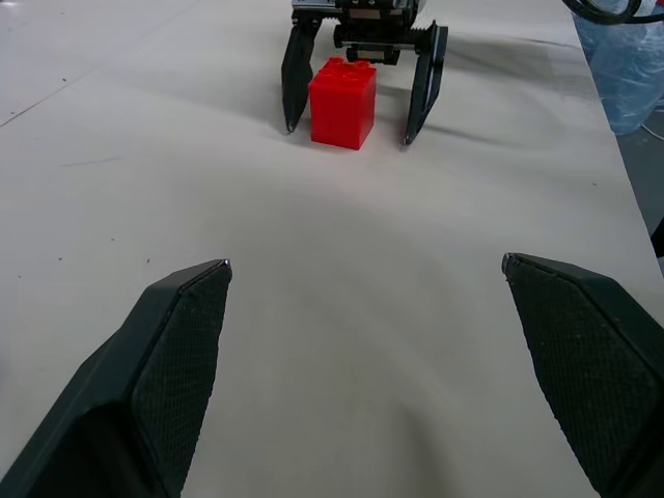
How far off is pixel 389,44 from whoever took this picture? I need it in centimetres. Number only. 25.7
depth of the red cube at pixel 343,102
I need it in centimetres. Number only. 22.2
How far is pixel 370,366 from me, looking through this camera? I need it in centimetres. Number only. 14.5
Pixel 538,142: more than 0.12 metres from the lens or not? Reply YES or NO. YES.
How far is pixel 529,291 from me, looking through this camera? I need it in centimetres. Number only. 9.0
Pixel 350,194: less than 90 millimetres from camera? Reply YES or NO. NO.
